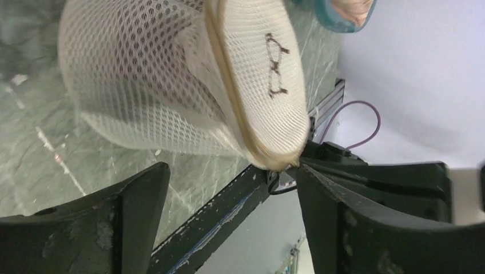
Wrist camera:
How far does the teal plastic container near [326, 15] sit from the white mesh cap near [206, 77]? Roughly 252mm.
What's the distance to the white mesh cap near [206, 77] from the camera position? Roughly 142mm.
